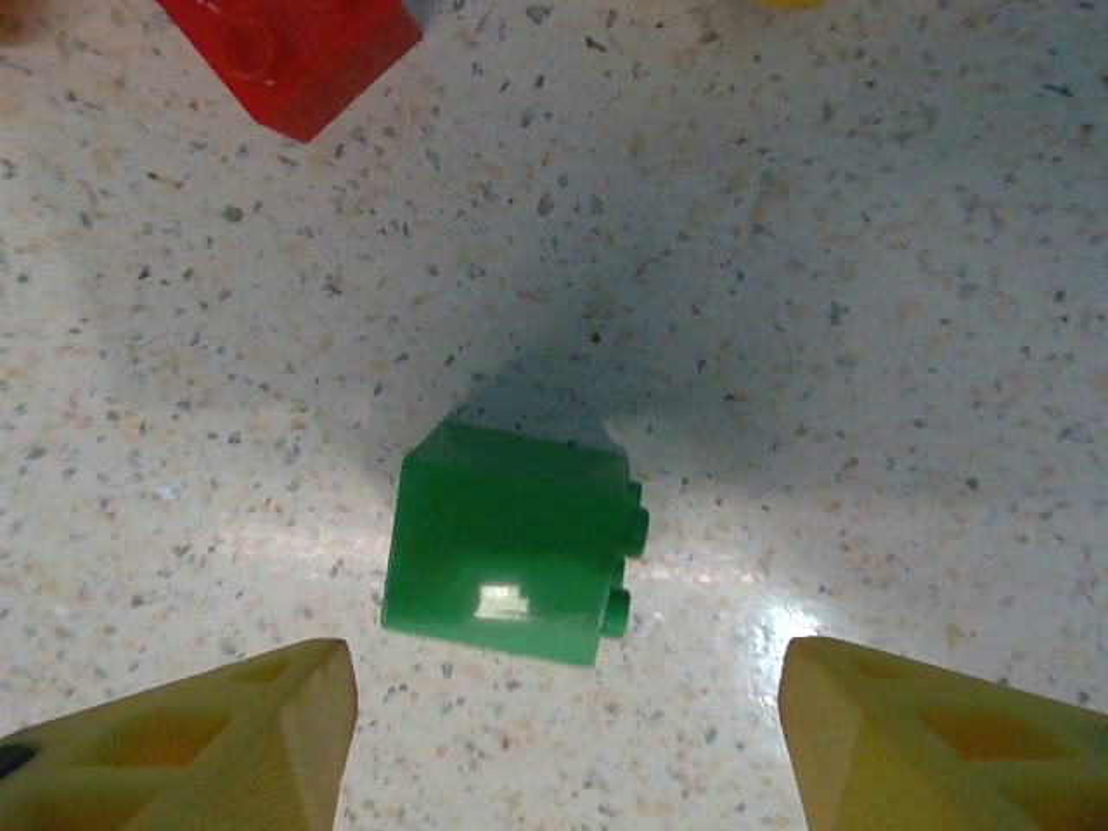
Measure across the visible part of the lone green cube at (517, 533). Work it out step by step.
Actual size ≈ 4.1 cm
Edges: (495, 649), (536, 438)
Size in pixels = sqrt((536 - 495)^2 + (649 - 438)^2) = 215 px
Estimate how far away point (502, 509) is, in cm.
11.2
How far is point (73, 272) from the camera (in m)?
0.138
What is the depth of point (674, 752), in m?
0.154
